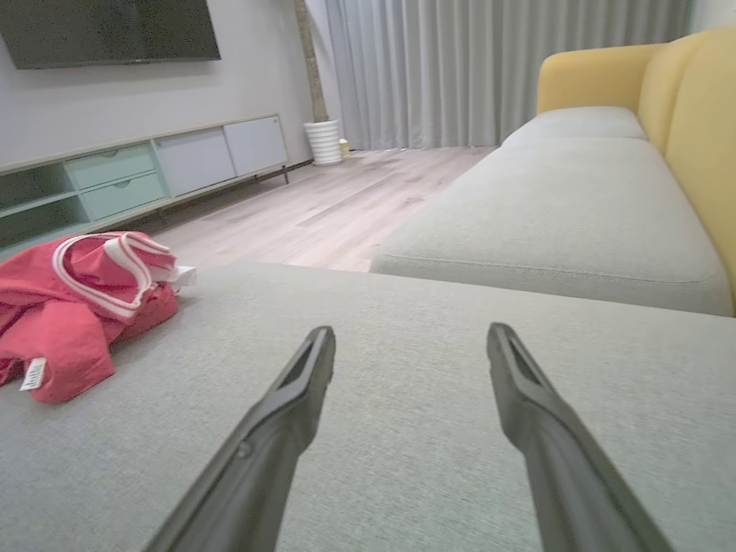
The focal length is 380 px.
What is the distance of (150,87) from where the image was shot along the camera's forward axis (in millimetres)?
2566

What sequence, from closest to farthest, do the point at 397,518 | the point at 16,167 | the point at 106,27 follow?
the point at 397,518
the point at 16,167
the point at 106,27

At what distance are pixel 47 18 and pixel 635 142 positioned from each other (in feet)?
8.97

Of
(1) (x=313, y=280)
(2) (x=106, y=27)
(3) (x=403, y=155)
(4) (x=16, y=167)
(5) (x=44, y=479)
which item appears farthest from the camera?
(3) (x=403, y=155)

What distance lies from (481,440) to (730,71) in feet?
3.04

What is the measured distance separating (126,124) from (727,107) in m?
2.85

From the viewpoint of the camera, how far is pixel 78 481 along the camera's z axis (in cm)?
27.5

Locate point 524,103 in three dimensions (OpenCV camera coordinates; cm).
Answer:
(141.1, -155.1, 338.5)

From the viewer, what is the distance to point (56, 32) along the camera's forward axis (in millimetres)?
2055

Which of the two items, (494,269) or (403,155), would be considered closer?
(494,269)

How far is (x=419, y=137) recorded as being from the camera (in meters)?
4.00

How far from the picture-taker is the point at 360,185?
2767mm

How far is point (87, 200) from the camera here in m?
1.96

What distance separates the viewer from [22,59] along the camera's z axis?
194.8 cm

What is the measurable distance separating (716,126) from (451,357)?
84.1 cm

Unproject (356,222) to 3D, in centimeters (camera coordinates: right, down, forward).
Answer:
(-5.8, -27.3, 200.1)

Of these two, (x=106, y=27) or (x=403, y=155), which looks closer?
(x=106, y=27)

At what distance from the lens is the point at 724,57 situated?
73.3 cm

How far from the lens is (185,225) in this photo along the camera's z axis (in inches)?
94.00

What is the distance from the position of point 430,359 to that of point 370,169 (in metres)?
3.11

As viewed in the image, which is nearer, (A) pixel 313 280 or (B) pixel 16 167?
(A) pixel 313 280

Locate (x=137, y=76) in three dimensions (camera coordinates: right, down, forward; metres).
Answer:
(-1.401, -1.216, 2.495)

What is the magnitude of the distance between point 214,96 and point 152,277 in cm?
292.9
